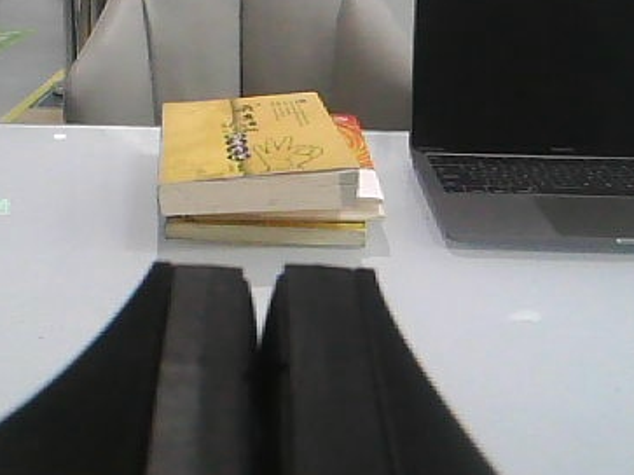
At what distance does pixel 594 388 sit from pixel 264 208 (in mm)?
255

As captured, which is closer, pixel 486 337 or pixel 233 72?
pixel 486 337

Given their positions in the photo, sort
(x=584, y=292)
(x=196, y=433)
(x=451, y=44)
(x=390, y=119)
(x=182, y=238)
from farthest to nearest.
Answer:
1. (x=390, y=119)
2. (x=451, y=44)
3. (x=182, y=238)
4. (x=584, y=292)
5. (x=196, y=433)

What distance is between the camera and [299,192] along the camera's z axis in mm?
632

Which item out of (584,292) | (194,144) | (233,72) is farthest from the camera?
(233,72)

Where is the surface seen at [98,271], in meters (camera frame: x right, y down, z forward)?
(-0.154, 0.024, 0.605)

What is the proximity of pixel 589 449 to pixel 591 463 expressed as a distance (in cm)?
1.1

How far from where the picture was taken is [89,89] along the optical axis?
112.2 centimetres

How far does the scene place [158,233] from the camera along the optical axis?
26.40 inches

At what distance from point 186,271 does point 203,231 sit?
555mm

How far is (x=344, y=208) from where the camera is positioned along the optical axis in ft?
2.140

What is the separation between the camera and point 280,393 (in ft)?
0.284

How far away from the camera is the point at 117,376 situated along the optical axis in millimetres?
87

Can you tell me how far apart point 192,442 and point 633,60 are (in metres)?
0.856

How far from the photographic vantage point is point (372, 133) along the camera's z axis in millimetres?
940

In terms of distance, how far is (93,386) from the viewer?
3.31 inches

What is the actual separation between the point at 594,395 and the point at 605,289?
0.134 m

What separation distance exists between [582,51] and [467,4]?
0.401 ft

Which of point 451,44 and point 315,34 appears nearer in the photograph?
point 451,44

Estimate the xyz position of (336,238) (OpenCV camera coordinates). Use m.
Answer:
(0.015, 0.000, 0.667)

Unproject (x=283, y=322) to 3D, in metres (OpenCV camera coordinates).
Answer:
(-0.004, 0.010, 0.099)

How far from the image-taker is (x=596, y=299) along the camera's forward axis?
1.931 feet
